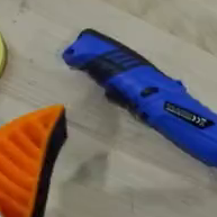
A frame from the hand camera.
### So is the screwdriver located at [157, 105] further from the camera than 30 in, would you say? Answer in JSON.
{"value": false}

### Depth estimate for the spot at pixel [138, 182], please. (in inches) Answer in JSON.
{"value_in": 16.2}

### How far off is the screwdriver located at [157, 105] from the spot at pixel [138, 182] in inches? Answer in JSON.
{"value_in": 3.3}

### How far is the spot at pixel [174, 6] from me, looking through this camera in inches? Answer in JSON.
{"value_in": 17.6}

